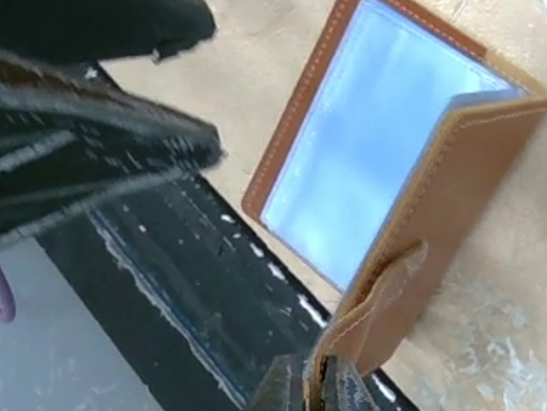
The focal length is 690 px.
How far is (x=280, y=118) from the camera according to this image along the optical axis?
0.914 ft

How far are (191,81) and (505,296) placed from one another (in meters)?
0.164

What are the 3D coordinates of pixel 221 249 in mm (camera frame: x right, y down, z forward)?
(-23, 20, 307)

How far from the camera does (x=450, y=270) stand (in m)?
0.237

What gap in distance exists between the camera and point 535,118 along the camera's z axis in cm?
20.5

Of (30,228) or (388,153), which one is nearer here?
(30,228)

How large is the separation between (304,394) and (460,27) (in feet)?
0.489

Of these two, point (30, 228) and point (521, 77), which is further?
point (521, 77)

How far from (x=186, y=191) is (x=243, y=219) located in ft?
0.110

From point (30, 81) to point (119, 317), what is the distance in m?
0.226

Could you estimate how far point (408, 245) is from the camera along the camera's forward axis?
6.83 inches

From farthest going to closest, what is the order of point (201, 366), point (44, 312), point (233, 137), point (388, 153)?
1. point (44, 312)
2. point (201, 366)
3. point (233, 137)
4. point (388, 153)

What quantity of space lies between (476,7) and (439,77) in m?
0.024

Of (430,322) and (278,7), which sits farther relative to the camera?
(278,7)

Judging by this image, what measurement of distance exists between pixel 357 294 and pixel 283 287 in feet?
0.405

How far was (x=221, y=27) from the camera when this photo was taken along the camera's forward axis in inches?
11.60

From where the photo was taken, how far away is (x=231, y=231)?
0.302 metres

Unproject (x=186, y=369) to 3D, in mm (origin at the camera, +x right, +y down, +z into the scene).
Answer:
(-42, 79, 328)

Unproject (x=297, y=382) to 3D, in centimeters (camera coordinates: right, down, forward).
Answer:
(0.4, 3.2, 12.2)

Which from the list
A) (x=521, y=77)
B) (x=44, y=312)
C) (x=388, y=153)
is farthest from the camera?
(x=44, y=312)

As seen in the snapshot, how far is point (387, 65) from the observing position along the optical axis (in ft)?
0.795

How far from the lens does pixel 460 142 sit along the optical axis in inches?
6.44

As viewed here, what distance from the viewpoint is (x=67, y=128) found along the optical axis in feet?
0.515
